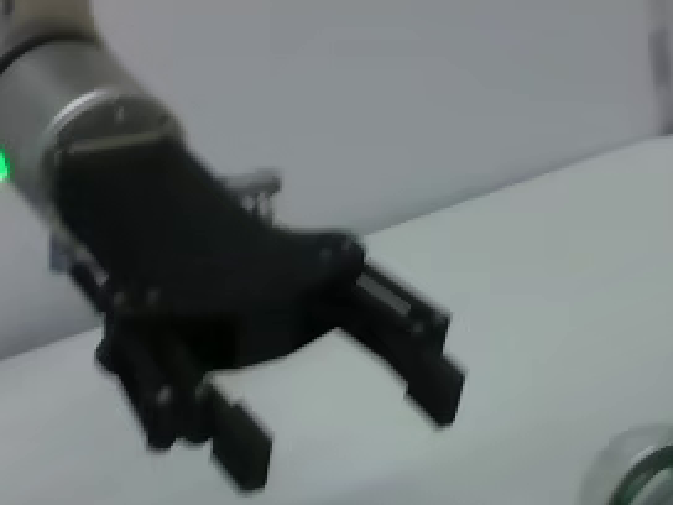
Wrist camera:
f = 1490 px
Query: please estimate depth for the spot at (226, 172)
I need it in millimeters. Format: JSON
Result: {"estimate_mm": 957}
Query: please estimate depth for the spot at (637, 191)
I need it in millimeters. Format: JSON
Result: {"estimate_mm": 943}
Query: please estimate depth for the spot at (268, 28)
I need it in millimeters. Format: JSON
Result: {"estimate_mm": 944}
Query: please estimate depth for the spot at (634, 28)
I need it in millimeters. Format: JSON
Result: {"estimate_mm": 1022}
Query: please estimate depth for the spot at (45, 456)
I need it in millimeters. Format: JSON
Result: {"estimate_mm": 772}
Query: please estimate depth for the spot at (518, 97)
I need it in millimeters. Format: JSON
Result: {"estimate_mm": 1007}
